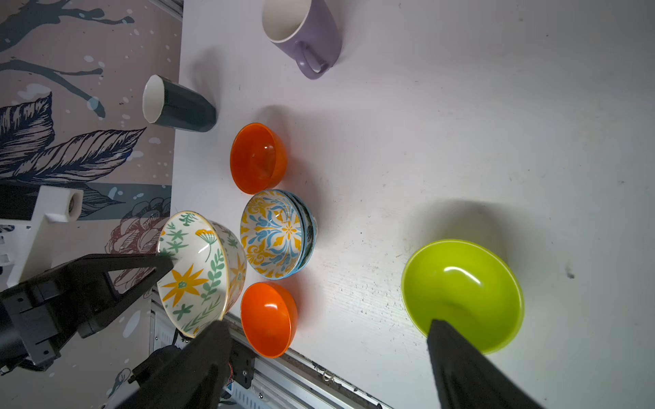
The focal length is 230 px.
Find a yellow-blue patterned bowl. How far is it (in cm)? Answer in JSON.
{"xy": [274, 237], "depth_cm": 37.2}
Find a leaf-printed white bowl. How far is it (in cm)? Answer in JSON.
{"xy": [199, 288], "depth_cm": 27.0}
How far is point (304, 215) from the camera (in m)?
0.319
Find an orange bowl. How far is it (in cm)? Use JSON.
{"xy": [269, 311], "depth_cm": 40.5}
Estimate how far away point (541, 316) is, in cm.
24.8
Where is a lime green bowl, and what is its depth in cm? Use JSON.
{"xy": [460, 286], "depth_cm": 27.4}
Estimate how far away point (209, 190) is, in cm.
51.6
